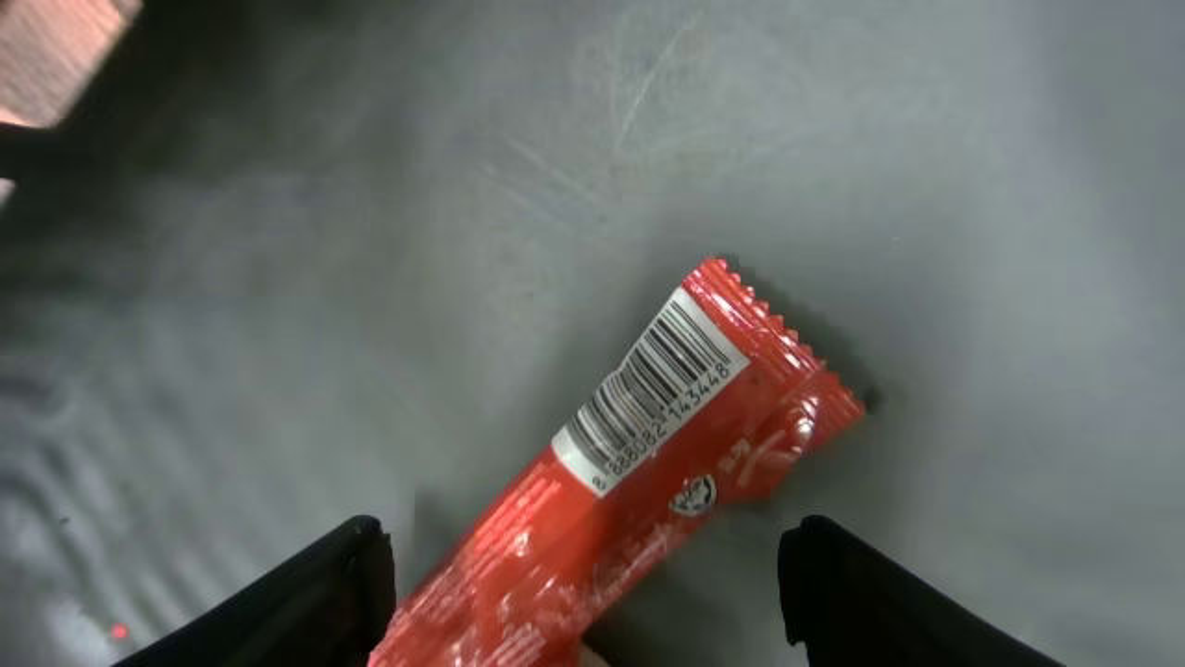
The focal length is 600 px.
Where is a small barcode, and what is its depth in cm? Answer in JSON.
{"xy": [680, 364], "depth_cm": 9.2}
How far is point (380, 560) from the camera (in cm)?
9.5
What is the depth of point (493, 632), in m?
0.104
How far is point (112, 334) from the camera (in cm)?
11.6
